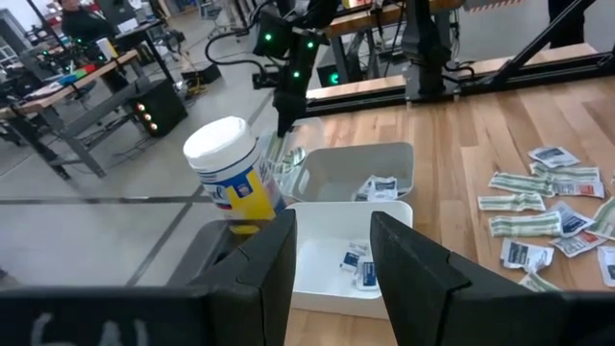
1. How far from the camera would you say the spot at column 143, row 235 is?
A: 2.09 m B: 0.95 m
A
2. What's the distance between the spot at column 34, row 265 and the spot at column 504, row 117?
A: 2.93 m B: 1.72 m
A
3. Say which is more distant from the camera: the spot at column 34, row 265 or the spot at column 75, row 33.
A: the spot at column 75, row 33 B: the spot at column 34, row 265
A
4. Let me know the depth of the spot at column 504, row 117.
A: 0.15 m B: 0.31 m C: 0.63 m
C
